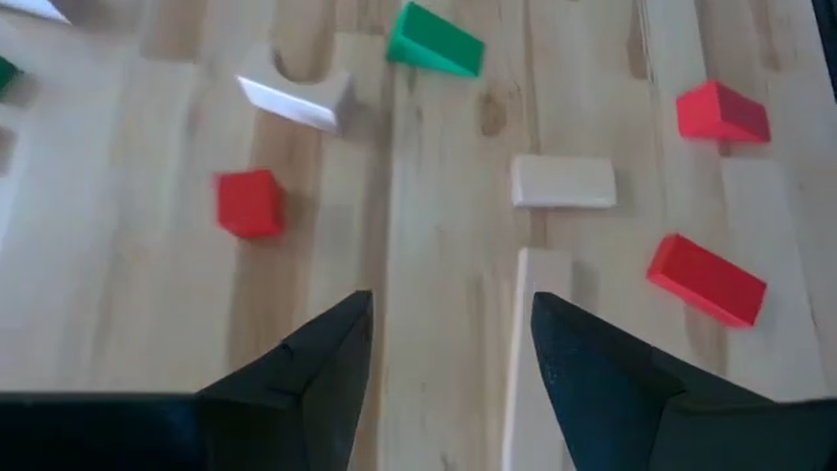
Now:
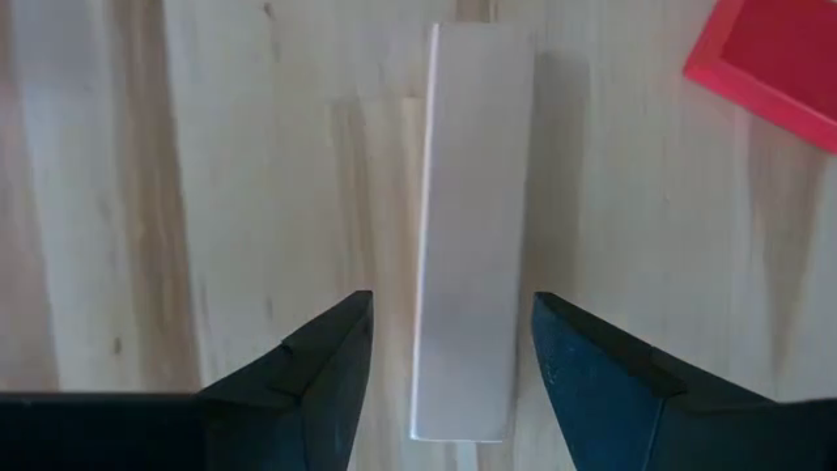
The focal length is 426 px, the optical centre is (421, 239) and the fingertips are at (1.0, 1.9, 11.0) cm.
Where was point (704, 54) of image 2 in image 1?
[654, 270]
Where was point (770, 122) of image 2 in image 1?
[694, 307]
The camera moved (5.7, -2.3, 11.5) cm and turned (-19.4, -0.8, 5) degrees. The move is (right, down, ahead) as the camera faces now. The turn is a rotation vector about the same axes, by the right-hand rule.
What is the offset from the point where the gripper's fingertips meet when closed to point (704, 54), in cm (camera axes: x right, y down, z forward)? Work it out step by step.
Same point in image 1: (654, 270)
Lens distortion: small
With the camera's turn undone = (654, 270) rotated by (19.4, 0.8, -5) degrees = (667, 100)
Parallax in y = 100 − 54 = 46 px
Pixels from centre = 100 − 239 = -139 px
Depth = (focal length × move down − pixels from centre × move ahead) ÷ parallax = (426 × (-2.3) − (-139) × 11.5) ÷ 46 = (-979.8 − (-1598.5)) ÷ 46 = 618.7 ÷ 46 = 13.5 cm
Right of the camera = (x − centre x) × depth ÷ focal length = (704 − 421) × 13.5 ÷ 426 = 9.0 cm
Down from the camera = (y − centre y) × depth ÷ focal length = (54 − 239) × 13.5 ÷ 426 = -5.9 cm
From the fingertips = (right, down, depth) − fingertips = (9.0, -5.9, 13.5) − (1.0, 1.9, 11.0) = (8.0, -7.8, 2.5) cm
Between the fingers? no
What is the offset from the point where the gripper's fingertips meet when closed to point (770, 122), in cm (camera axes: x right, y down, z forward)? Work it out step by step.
Same point in image 1: (694, 307)
Lens distortion: small
With the camera's turn undone = (694, 307) rotated by (19.4, 0.8, -5) degrees = (705, 136)
Parallax in x = 705 − 770 = -65 px
Pixels from centre = 705 − 421 = 284 px
Depth = (focal length × move right − pixels from centre × move ahead) ÷ parallax = (426 × 5.7 − 284 × 11.5) ÷ (-65) = (2428.2 − 3266) ÷ (-65) = -837.8 ÷ (-65) = 12.9 cm
Right of the camera ≈ 10.8 cm
Down from the camera ≈ -3.6 cm
From the fingertips = (right, down, depth) − fingertips = (10.8, -3.6, 12.9) − (1.0, 1.9, 11.0) = (9.8, -5.5, 1.9) cm
Between the fingers? no
